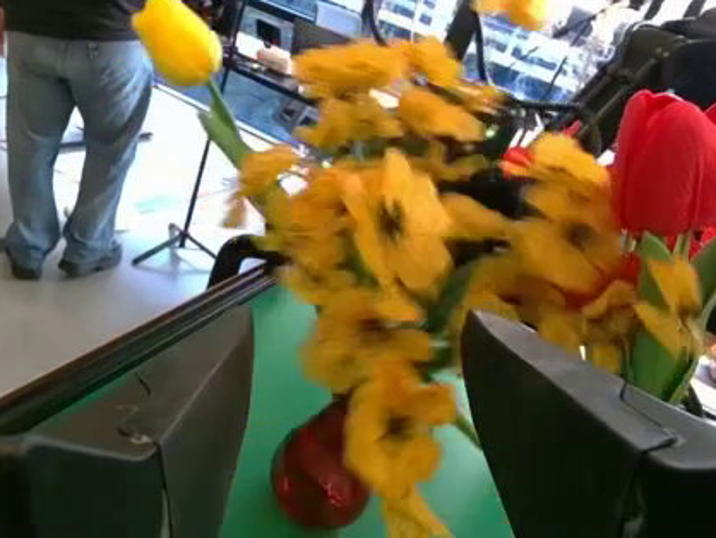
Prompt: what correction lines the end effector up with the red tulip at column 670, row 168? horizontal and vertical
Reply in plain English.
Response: Relative to where the gripper currently aims, the red tulip at column 670, row 168 lies 0.098 m right and 0.019 m up.

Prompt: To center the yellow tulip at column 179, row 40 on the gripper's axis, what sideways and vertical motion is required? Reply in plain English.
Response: The alignment correction needed for the yellow tulip at column 179, row 40 in the gripper frame is 0.067 m left and 0.053 m up.

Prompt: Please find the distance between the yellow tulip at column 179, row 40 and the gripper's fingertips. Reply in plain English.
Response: The Euclidean distance from the gripper fingertips to the yellow tulip at column 179, row 40 is 0.204 m.

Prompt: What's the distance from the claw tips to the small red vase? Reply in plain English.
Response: The straight-line distance between the gripper tips and the small red vase is 0.268 m.

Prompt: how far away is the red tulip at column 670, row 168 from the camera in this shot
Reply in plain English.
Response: The red tulip at column 670, row 168 sits 0.159 m from the camera.

